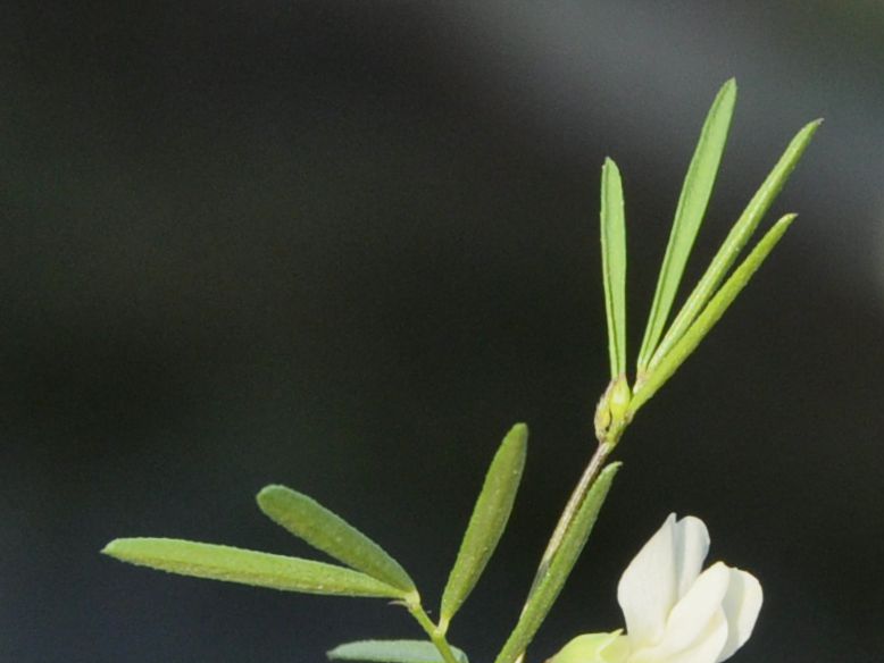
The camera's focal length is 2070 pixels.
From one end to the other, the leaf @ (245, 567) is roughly 0.013 m.
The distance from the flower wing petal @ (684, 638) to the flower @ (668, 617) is 0.002 m.
